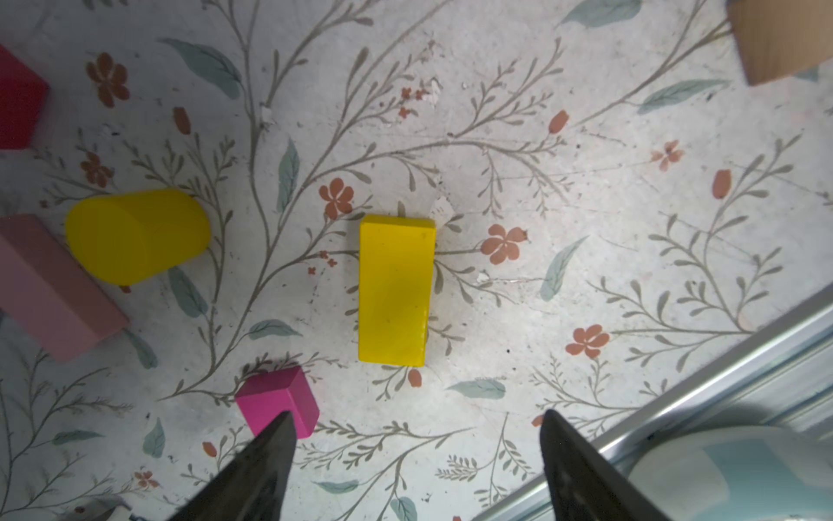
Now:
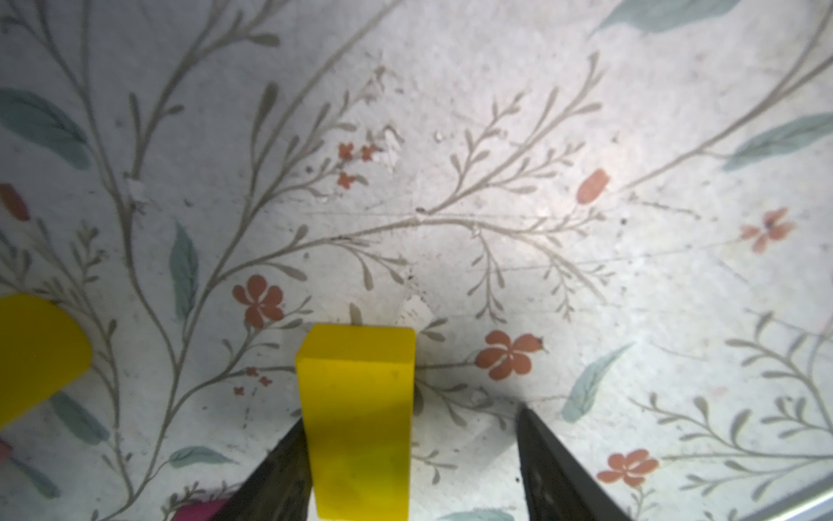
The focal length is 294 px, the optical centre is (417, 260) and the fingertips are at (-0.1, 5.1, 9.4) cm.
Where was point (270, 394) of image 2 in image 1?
[334, 273]
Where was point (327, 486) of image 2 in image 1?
[369, 330]
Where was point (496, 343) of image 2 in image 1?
[495, 234]
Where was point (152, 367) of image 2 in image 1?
[251, 250]
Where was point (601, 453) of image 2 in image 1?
[568, 328]
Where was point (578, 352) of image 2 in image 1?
[550, 242]
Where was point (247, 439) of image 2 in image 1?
[311, 313]
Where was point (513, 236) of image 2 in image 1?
[508, 154]
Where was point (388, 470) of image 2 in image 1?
[413, 315]
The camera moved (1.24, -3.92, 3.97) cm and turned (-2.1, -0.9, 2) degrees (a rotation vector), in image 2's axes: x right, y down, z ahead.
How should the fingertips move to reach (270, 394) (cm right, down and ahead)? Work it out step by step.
Same point in image 1: (334, 273)
Lens distortion: small
Without the rotation = (334, 273) rotated by (2.1, 0.9, -2) degrees = (339, 265)
Disparity in y = 265 - 394 = -129 px
Pixels from centre = 265 - 260 = 5 px
Depth = (focal length * move down - pixels from centre * move ahead) / disparity = (294 * (-3.92) - 5 * 3.97) / (-129) = (-1152.48 - 19.85) / (-129) = -1172.33 / (-129) = 9.1 cm
Right of the camera ≈ -4.6 cm
Down from the camera ≈ 3.9 cm
From the fingertips = (right, down, depth) - fingertips = (-4.6, 3.9, 9.1) - (-0.1, 5.1, 9.4) = (-4.5, -1.2, -0.3) cm
Between the fingers? maybe
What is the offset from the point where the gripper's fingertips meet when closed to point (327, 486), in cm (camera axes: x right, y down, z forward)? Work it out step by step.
Same point in image 1: (369, 330)
Lens distortion: small
Without the rotation = (369, 330) rotated by (2.1, 0.9, -2) degrees = (376, 320)
Disparity in y = 320 - 486 = -166 px
Pixels from centre = 320 - 260 = 60 px
Depth = (focal length * move down - pixels from centre * move ahead) / disparity = (294 * (-3.92) - 60 * 3.97) / (-166) = (-1152.48 - 238.2) / (-166) = -1390.68 / (-166) = 8.4 cm
Right of the camera ≈ -2.6 cm
Down from the camera ≈ 6.0 cm
From the fingertips = (right, down, depth) - fingertips = (-2.6, 6.0, 8.4) - (-0.1, 5.1, 9.4) = (-2.5, 0.9, -1.0) cm
Between the fingers? maybe
